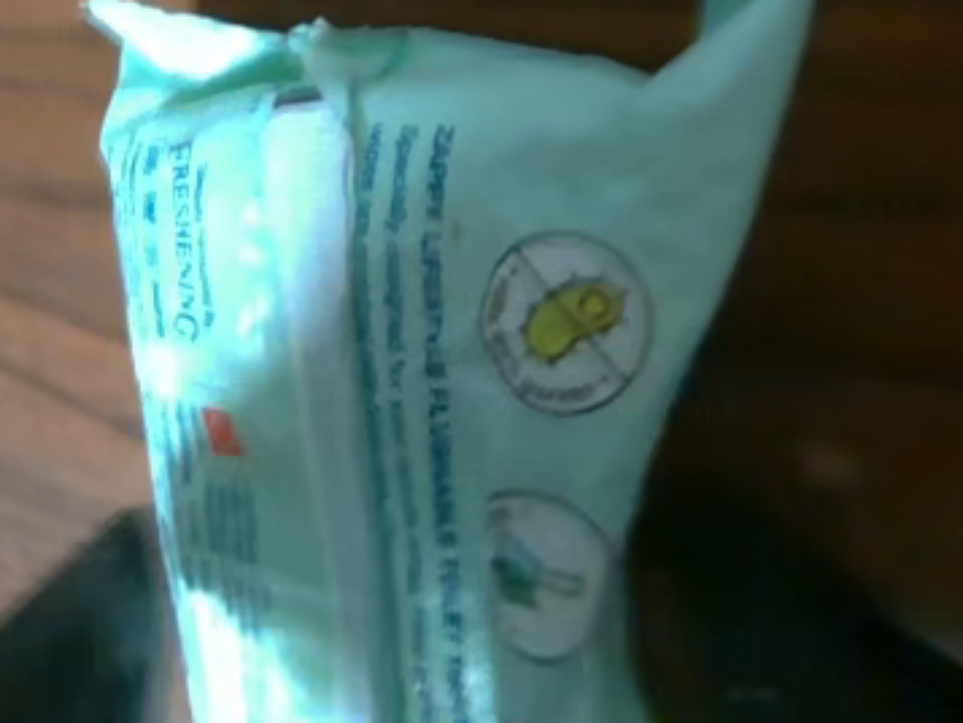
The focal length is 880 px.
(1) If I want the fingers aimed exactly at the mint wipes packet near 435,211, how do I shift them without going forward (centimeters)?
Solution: right: 0.4 centimeters, up: 3.9 centimeters
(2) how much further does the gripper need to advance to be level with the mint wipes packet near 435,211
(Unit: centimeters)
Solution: 0.7 centimeters
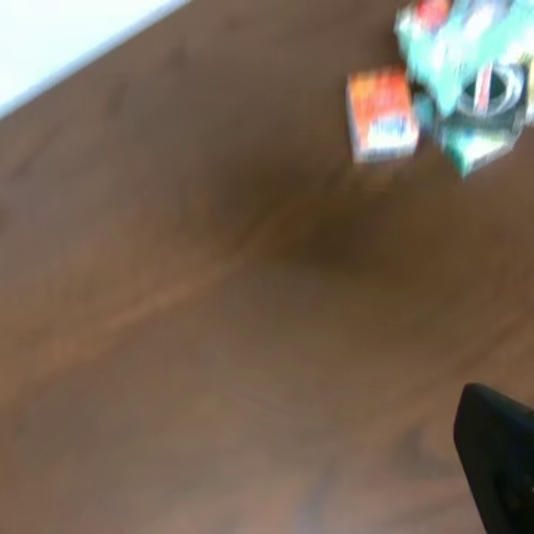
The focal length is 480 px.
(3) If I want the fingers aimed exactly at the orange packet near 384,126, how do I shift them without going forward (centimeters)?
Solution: right: 16.1 centimeters, up: 0.7 centimeters
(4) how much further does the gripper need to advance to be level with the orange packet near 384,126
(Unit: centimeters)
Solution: 36.0 centimeters
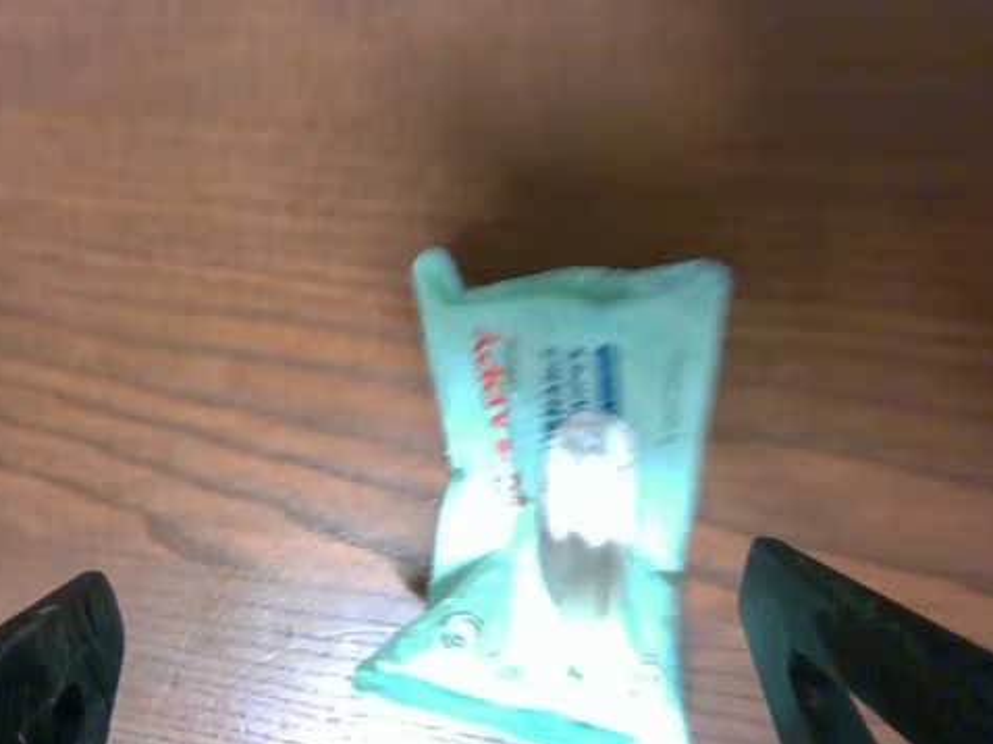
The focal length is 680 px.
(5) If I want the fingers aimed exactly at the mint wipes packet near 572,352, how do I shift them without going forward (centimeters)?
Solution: right: 3.6 centimeters, up: 1.2 centimeters
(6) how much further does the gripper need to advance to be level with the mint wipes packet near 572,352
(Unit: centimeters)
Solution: 6.9 centimeters
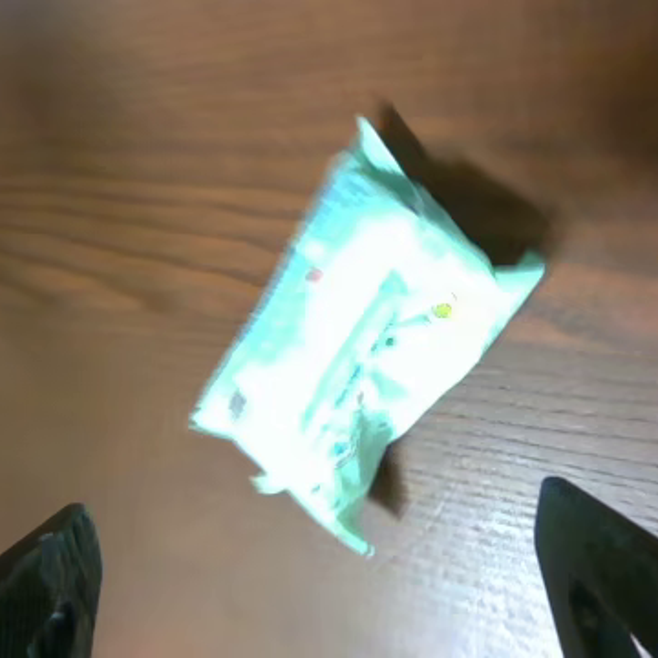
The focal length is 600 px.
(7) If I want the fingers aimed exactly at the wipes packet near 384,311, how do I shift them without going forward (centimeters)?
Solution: right: 2.4 centimeters, up: 0.3 centimeters
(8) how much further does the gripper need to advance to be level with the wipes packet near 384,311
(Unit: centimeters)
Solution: 8.8 centimeters
